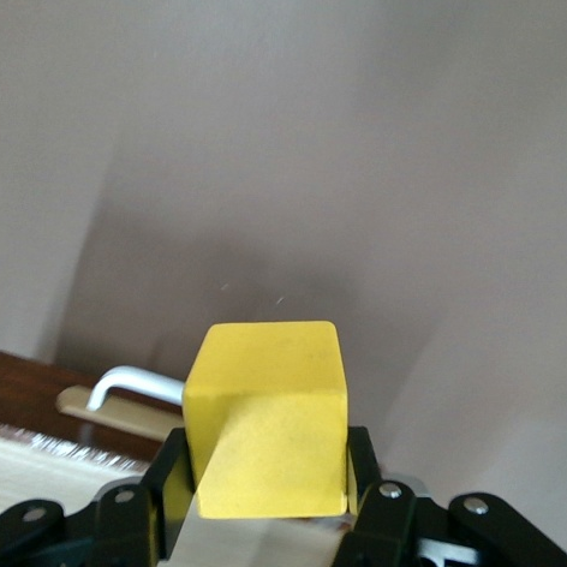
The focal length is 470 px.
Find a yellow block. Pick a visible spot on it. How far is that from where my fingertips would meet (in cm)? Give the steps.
Where the fingertips would meet: at (269, 449), depth ≈ 16.4 cm
Yellow block: at (266, 389), depth ≈ 13.7 cm
Forward = object depth - fingertip depth = 13.7 - 16.4 = -2.7 cm
Right of the fingertips ≈ 0.1 cm
Down from the fingertips ≈ -2.7 cm
Total distance = √(forward² + right² + down²) = √((-2.7)² + 0.1² + (-2.7)²) = 3.8 cm
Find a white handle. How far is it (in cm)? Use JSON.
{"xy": [143, 381], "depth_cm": 31.4}
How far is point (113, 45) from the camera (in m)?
0.372
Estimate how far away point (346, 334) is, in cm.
47.5
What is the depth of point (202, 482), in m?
0.145
